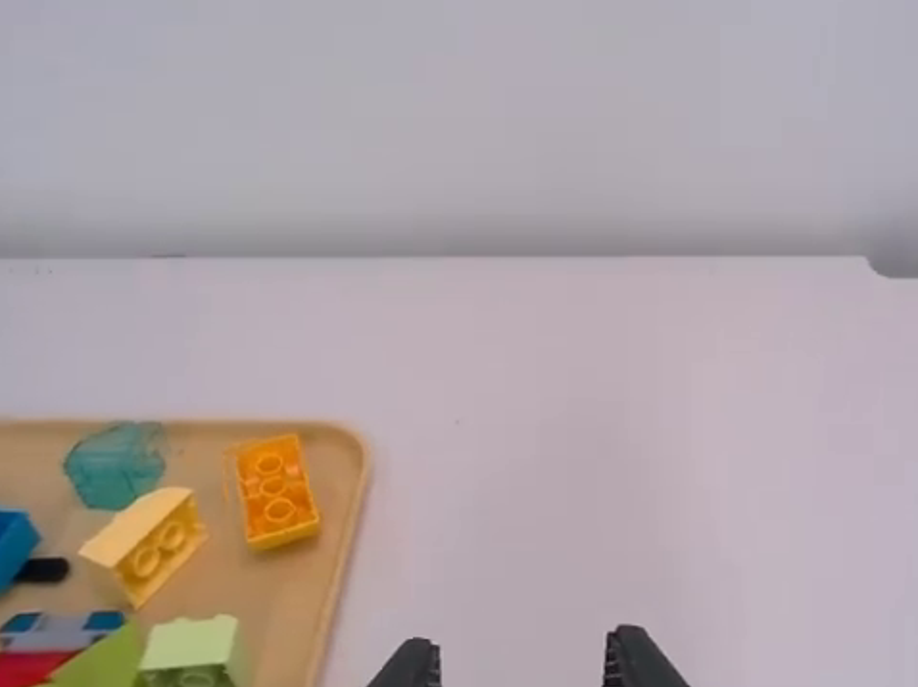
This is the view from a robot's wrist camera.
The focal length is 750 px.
Query: Is the left half of the image free of the pale green brick at [194, 659]?
A) yes B) no
Result: B)
Query: If the arm reached for the image centre instead of the orange-yellow brick at [277, 490], which way would it be off from the orange-yellow brick at [277, 490], right or left?
A) right B) left
Result: A)
